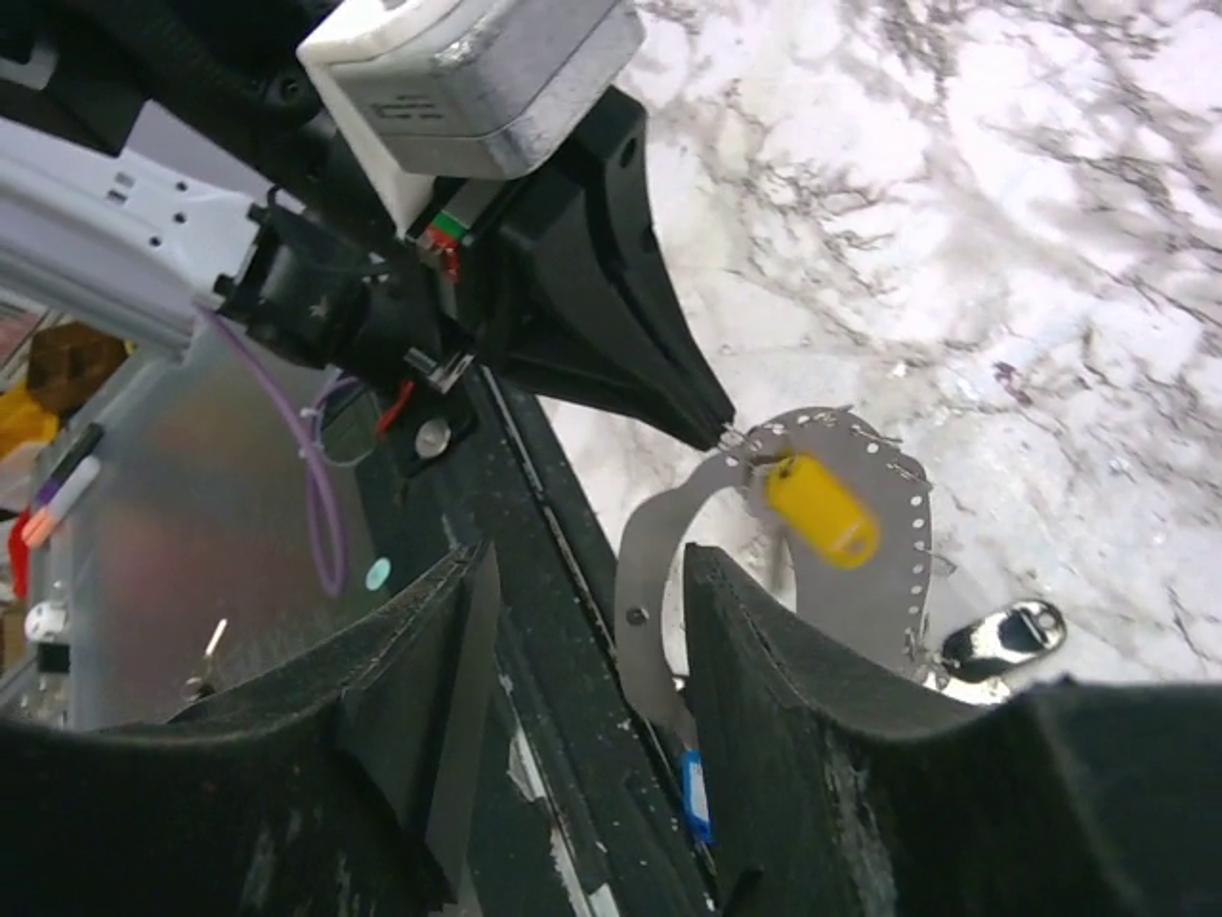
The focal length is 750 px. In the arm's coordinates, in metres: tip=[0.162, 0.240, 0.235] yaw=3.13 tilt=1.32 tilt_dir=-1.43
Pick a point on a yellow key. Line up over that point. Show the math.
Yellow key: at (808, 495)
Where the gripper would land: (866, 680)
Offset right in the image ~ 0.013 m (measured parallel to the ground, though from here the point appears left of the landing spot)
Offset up in the image ~ 0.049 m
Image right, in the arm's axes = (cos(yaw), sin(yaw)) = (cos(3.13), sin(3.13)) = (-1.000, 0.012)
Image up, in the arm's axes = (-sin(yaw), cos(yaw)) = (-0.012, -1.000)
Move = offset right * image right + offset up * image up = 0.013 * (-1.000, 0.012) + 0.049 * (-0.012, -1.000) = (-0.014, -0.049) m
Target = tip + move = (0.162, 0.240) + (-0.014, -0.049) = (0.148, 0.191) m
Distance to move = sqrt((-0.014)**2 + (-0.049)**2) = 0.051 m
Lined up before moving (within 0.02 m)? 0.051 >= 0.02, so no
